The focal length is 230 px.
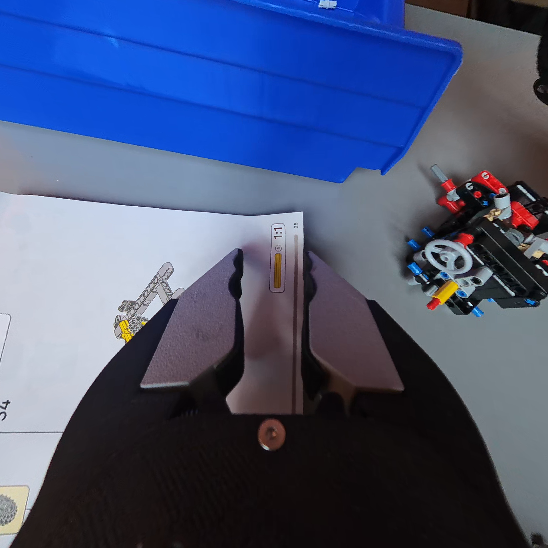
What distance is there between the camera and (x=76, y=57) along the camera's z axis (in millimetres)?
105

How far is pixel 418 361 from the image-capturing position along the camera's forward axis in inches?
2.74

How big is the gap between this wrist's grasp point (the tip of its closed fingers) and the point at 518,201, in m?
0.18

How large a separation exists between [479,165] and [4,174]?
0.36m

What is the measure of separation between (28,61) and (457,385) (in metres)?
0.31

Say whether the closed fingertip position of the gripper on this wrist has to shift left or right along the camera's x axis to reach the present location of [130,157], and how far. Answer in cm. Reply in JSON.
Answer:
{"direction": "left", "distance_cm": 10.4}

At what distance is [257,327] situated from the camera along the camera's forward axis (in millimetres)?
149

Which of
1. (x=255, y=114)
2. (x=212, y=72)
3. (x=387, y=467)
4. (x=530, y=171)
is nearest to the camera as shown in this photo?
(x=387, y=467)

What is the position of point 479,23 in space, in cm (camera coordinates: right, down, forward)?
(21.4, -26.1, 24.0)

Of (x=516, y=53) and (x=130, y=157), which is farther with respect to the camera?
(x=516, y=53)

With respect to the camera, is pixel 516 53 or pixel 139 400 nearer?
pixel 139 400

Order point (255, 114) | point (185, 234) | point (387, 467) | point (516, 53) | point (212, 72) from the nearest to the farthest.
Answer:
point (387, 467)
point (212, 72)
point (255, 114)
point (185, 234)
point (516, 53)

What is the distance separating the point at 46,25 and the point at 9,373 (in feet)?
0.56

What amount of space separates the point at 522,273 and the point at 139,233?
23.0cm

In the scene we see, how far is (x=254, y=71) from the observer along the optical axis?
3.95 inches

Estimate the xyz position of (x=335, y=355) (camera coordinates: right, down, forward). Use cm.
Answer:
(1.9, 2.5, 7.1)

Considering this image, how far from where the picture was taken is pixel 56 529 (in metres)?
0.04

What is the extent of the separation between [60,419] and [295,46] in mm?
213

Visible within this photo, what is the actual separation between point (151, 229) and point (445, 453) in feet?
0.57

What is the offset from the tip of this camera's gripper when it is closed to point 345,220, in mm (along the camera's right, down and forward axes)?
(55, -26, 23)

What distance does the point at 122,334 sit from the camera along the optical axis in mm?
139

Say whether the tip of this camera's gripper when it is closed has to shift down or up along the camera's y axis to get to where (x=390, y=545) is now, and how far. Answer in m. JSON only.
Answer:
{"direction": "down", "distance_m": 0.058}

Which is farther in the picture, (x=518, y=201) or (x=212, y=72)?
(x=518, y=201)

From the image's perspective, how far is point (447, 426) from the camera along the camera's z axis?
5.5 cm

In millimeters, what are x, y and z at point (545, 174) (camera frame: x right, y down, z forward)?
(244, -90, 207)

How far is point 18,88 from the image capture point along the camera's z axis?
0.13 m

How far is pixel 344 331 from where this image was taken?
0.260ft
